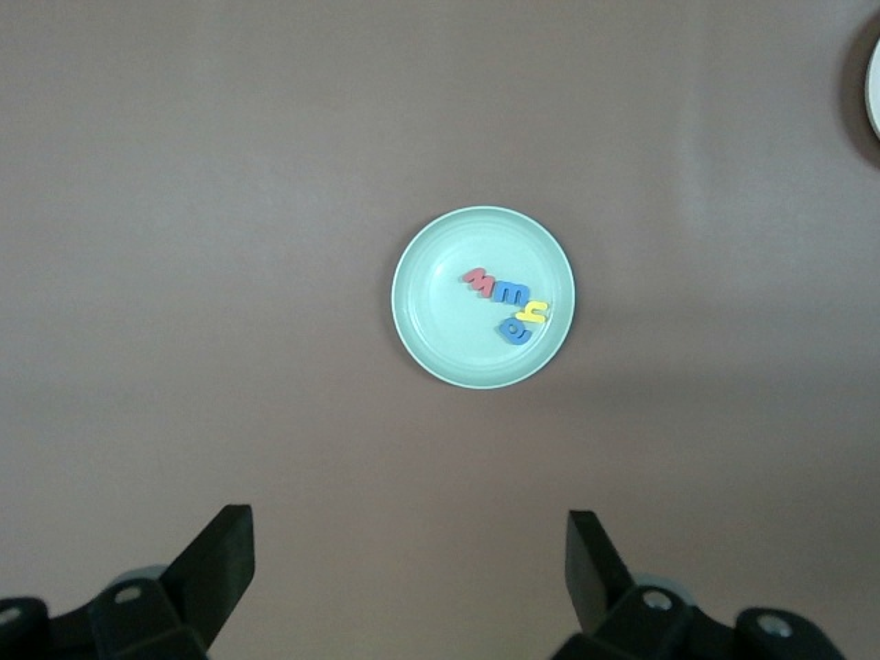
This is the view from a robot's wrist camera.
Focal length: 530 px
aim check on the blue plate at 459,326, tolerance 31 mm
No

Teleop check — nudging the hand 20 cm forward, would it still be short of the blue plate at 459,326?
Yes

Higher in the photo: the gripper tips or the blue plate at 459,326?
The blue plate at 459,326

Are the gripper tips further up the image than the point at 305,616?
Yes

